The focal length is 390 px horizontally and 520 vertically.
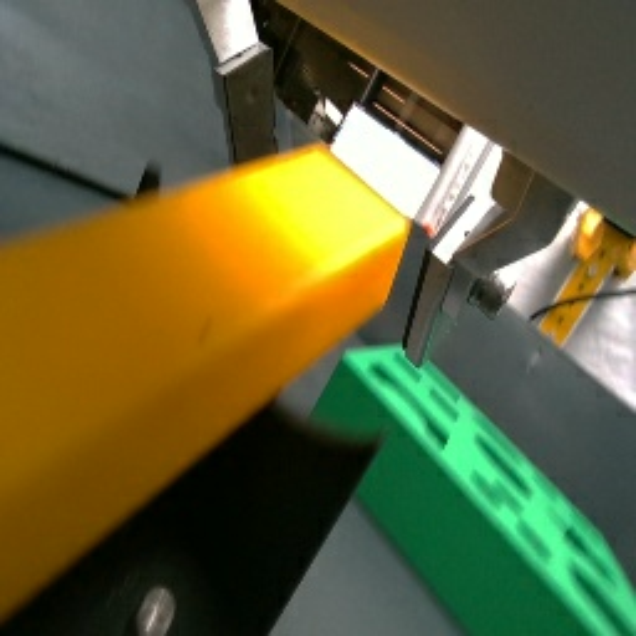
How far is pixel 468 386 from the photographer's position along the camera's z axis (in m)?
0.492

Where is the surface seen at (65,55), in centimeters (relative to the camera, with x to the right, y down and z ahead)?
(-19.4, -15.6, 30.4)

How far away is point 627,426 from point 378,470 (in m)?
0.374

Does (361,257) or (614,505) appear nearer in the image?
(361,257)

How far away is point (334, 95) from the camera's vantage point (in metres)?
3.894

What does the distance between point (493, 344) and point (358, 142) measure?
1991 mm

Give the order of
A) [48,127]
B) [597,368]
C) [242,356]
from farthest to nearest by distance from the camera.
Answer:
1. [597,368]
2. [48,127]
3. [242,356]

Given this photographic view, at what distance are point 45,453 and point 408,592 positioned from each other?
0.651ft

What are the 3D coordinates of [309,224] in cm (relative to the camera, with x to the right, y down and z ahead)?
(0.0, -2.2, 12.2)

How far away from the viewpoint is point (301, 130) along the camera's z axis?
64.2 centimetres

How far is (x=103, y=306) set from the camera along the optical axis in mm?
85

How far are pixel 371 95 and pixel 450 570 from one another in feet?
12.255

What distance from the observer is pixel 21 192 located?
0.245 meters

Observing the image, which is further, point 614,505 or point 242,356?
point 614,505

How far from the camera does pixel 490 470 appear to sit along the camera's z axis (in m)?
0.275

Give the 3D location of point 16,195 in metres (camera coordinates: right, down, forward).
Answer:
(-0.183, -0.057, 0.239)

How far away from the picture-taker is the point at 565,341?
55.2 cm

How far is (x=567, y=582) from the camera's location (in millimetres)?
209

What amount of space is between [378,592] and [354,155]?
2.283 meters

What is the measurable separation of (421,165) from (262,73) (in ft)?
7.151

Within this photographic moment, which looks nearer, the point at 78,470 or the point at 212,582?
the point at 78,470

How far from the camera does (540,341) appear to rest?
1.575 feet

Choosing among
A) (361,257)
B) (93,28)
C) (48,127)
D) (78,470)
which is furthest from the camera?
(93,28)
